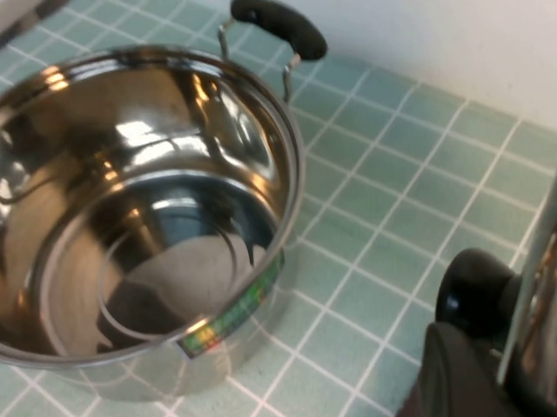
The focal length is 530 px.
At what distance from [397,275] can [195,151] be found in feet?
0.61

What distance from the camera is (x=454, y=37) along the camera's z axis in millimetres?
470

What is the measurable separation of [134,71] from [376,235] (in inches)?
8.68

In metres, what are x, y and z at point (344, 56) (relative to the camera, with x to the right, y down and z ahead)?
(0.066, -0.161, 0.523)

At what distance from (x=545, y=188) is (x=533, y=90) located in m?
0.09

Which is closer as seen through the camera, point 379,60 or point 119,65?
point 119,65

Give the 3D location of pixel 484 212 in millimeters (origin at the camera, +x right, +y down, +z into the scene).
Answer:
(163, -6, 417)

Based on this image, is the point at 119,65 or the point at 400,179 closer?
the point at 119,65

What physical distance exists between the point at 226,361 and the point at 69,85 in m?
0.22

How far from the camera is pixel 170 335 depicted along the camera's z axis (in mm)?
260

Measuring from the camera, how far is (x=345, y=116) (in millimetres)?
485

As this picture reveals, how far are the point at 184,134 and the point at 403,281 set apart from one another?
0.20 meters

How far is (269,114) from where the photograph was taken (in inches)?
13.47

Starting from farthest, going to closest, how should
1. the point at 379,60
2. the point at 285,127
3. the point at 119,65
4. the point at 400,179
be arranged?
the point at 379,60 → the point at 400,179 → the point at 119,65 → the point at 285,127

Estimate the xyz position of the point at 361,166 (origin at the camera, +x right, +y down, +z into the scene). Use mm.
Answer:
(73, -46, 453)

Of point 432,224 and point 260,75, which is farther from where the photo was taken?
point 260,75

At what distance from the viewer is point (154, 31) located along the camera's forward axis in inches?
22.42

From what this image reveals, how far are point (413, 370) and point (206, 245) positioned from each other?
180 mm

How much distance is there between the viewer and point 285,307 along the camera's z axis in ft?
1.28

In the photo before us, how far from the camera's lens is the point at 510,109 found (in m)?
0.47

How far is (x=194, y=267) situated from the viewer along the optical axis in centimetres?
41.1

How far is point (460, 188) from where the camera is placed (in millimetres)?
432

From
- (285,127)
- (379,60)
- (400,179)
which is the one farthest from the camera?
(379,60)
